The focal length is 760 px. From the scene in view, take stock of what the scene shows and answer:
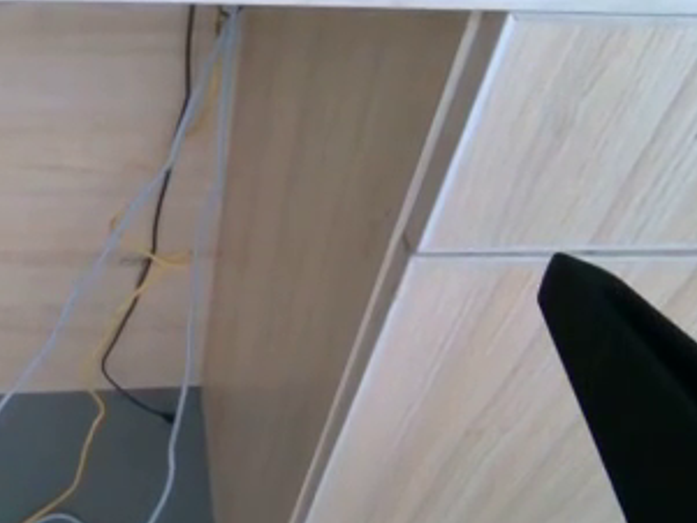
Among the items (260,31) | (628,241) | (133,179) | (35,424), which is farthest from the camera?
(35,424)

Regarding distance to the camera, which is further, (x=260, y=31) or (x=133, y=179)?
(x=133, y=179)

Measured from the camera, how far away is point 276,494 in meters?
0.668

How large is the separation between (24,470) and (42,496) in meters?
0.051

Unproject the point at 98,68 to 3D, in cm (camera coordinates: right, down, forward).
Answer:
(-26.4, -20.4, 79.9)

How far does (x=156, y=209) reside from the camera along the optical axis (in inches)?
37.30

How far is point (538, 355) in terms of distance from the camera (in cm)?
43.1

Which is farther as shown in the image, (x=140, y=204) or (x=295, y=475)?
(x=140, y=204)

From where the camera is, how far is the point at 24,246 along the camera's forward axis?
0.946 m

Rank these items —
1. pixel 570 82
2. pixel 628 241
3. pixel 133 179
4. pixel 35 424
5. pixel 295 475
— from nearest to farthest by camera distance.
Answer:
1. pixel 570 82
2. pixel 628 241
3. pixel 295 475
4. pixel 133 179
5. pixel 35 424

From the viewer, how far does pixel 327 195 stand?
0.512m

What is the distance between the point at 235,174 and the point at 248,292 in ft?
0.437

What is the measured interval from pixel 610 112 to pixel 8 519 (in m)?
1.006

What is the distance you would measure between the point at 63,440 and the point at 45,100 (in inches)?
21.74

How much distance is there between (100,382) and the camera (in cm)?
117.4

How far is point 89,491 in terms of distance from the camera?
1.069 m

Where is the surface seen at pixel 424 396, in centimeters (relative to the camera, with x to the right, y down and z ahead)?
(4.2, 7.8, 44.4)

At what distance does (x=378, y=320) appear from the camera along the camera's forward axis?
0.417 m

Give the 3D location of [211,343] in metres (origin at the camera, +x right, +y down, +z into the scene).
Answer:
(-0.189, 0.118, 1.052)

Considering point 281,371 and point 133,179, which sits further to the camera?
point 133,179

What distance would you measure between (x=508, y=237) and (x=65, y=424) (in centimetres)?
96.3

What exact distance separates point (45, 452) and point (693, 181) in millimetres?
1012

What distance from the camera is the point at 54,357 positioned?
110.8 centimetres
